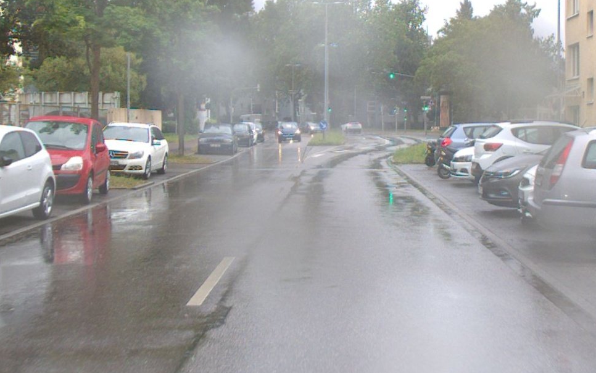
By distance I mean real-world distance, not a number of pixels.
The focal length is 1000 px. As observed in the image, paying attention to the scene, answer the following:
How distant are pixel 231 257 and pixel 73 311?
3.40 metres

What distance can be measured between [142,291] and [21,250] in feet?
20.9

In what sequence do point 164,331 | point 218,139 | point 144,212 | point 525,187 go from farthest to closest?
point 218,139 > point 144,212 > point 525,187 > point 164,331

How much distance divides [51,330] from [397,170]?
2406 cm

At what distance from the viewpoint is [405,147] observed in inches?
1529

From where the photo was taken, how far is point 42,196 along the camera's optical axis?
16.0 meters

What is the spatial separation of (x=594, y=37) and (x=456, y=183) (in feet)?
58.8

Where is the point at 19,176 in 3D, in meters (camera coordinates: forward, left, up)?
(14.91, 4.09, 0.16)

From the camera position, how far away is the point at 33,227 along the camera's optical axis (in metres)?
15.1

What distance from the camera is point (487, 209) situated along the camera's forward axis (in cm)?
1748

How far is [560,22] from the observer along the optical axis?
45214 millimetres

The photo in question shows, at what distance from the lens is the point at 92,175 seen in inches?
761

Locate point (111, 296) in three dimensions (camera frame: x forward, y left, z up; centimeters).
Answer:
(904, 164, -93)

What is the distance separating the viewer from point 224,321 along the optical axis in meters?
7.82

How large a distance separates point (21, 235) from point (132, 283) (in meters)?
5.35

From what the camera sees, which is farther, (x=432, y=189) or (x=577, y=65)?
(x=577, y=65)

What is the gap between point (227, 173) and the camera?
47.5 m

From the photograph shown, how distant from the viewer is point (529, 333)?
7.28 m

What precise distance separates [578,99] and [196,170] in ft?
63.0

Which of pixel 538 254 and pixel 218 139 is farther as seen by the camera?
pixel 218 139

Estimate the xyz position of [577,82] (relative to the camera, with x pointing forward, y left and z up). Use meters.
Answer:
(42.73, -12.22, 4.31)

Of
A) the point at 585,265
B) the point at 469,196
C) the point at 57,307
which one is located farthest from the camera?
the point at 469,196

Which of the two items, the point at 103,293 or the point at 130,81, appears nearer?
the point at 103,293
